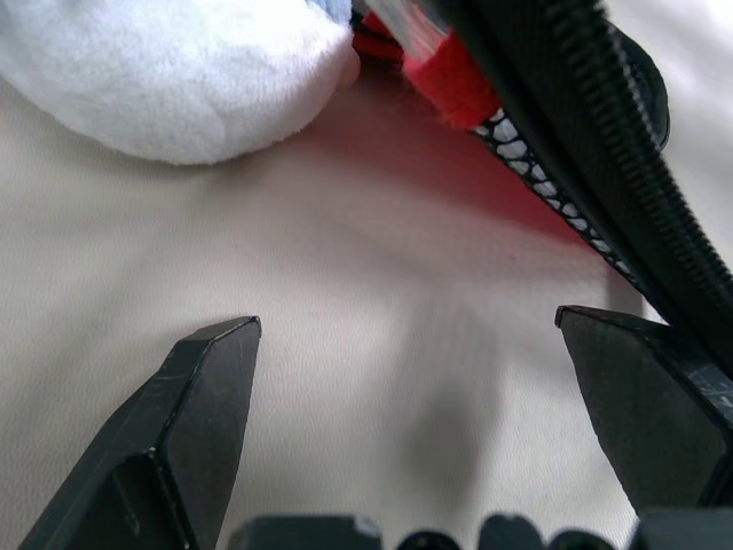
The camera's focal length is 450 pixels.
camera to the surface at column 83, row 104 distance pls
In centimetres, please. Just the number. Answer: 9.2
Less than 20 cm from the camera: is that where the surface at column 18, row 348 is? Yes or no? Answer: Yes
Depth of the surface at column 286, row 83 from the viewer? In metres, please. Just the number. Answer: 0.102
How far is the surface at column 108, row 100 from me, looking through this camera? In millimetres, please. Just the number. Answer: 91
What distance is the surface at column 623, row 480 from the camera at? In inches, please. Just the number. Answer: 3.1
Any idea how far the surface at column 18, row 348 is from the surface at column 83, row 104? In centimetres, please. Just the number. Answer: 5.3
